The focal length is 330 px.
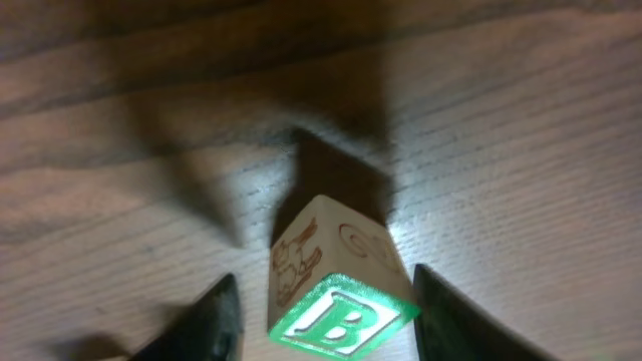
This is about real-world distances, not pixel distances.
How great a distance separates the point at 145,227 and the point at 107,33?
2.17 inches

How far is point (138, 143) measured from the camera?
8.4 centimetres

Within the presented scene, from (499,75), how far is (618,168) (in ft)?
0.19

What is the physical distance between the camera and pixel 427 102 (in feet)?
0.28

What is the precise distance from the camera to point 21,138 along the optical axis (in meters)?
0.08

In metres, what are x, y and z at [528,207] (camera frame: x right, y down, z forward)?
(0.070, 0.009, 0.107)

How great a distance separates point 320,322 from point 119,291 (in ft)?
0.25

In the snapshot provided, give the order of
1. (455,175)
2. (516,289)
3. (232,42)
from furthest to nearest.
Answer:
1. (516,289)
2. (455,175)
3. (232,42)

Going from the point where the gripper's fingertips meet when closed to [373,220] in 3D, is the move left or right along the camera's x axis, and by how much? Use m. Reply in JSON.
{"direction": "right", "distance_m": 0.018}

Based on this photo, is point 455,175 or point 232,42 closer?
point 232,42

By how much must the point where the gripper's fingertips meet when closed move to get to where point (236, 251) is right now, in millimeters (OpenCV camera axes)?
(-27, -11, 13)

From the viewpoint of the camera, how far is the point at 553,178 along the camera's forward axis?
0.334 ft

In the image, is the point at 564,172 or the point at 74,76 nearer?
the point at 74,76

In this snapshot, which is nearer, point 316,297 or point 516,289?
point 316,297

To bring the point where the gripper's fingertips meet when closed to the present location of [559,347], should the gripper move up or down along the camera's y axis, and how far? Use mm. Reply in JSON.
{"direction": "down", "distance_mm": 48}

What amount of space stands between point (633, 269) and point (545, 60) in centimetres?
10.8

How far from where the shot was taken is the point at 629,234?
118mm

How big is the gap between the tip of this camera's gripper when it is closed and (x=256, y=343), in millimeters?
60

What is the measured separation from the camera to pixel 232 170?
0.299ft

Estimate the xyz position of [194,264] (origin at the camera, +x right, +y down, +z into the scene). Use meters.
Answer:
(-0.042, 0.029, 0.109)

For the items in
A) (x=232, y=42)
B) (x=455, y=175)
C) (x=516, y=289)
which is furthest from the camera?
(x=516, y=289)

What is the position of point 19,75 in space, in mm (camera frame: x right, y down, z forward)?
(-68, -23, 73)

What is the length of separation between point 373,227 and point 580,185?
69mm

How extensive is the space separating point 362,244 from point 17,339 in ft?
0.45

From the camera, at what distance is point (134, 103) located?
79mm

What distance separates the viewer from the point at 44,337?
12.3cm

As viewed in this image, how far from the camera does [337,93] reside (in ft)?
0.27
